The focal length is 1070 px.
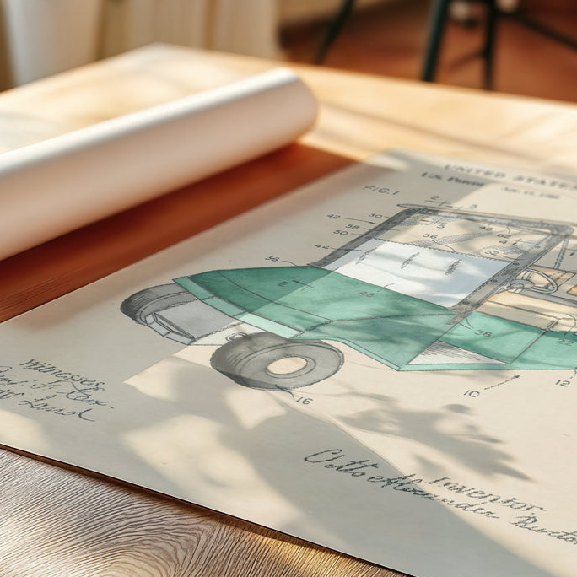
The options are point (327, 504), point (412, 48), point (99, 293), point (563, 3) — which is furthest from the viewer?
point (563, 3)

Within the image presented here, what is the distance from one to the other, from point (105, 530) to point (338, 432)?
12 centimetres

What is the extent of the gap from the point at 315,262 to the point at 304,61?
2.54 meters

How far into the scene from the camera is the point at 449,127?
106 cm

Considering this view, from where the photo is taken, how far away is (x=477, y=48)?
330 centimetres

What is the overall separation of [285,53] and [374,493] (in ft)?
9.53

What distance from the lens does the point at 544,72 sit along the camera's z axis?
10.2 ft

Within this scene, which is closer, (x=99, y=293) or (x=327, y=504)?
(x=327, y=504)

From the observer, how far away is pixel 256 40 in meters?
2.92

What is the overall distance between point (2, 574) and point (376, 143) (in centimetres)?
64

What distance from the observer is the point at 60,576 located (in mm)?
456

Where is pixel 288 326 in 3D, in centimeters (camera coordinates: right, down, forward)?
(0, 2, 64)

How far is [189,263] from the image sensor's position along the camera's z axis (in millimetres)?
749

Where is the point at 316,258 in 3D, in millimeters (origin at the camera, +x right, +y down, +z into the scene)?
(20, -21, 748)

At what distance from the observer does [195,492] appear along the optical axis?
500 mm

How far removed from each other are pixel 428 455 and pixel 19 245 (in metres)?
0.36

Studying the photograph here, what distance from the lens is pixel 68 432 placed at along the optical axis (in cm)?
55

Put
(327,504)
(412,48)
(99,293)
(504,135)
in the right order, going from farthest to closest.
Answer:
(412,48) → (504,135) → (99,293) → (327,504)

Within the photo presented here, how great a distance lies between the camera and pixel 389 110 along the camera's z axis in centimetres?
111

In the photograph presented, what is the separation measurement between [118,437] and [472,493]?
7.0 inches

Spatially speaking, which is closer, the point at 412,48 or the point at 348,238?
the point at 348,238

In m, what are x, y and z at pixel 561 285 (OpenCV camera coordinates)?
(0.18, 0.00, 0.70)

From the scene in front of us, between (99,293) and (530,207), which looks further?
(530,207)
